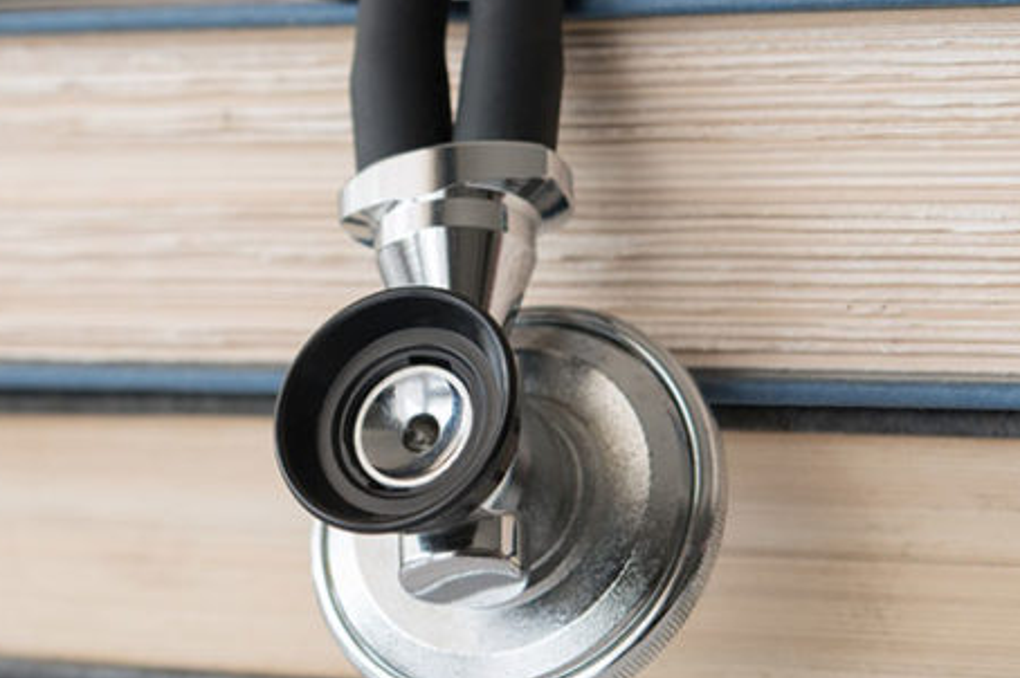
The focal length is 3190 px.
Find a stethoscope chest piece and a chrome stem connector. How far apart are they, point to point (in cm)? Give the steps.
Stethoscope chest piece: pixel (542, 544), depth ≈ 33.6 cm
Chrome stem connector: pixel (459, 216), depth ≈ 33.3 cm
Difference across the image ≈ 3.6 cm
Depth difference = 33.6 - 33.3 = 0.3 cm
Total distance = √(difference across the image² + depth difference²) = √(3.6² + 0.3²) = 3.6 cm
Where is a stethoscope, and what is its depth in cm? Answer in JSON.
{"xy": [450, 373], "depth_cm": 32.1}
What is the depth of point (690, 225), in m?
0.37
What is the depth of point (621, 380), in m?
0.35
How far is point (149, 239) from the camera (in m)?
0.40
